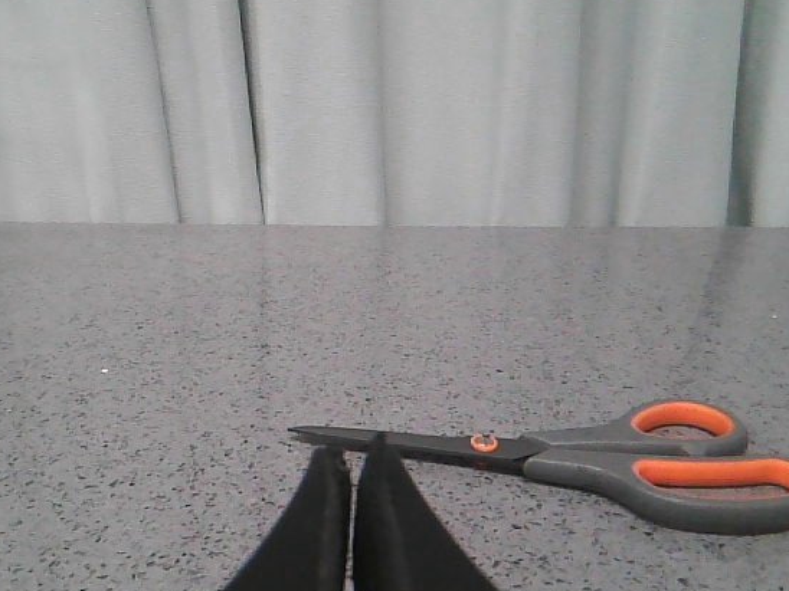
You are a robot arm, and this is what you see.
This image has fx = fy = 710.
What's the lateral misalignment of the whole scissors at (x=585, y=455) relative to the jaws in cm?
9.2 right
Along the gripper's pointing direction, would the whole scissors at (x=585, y=455) lie beyond a 6 centimetres advance?
Yes.
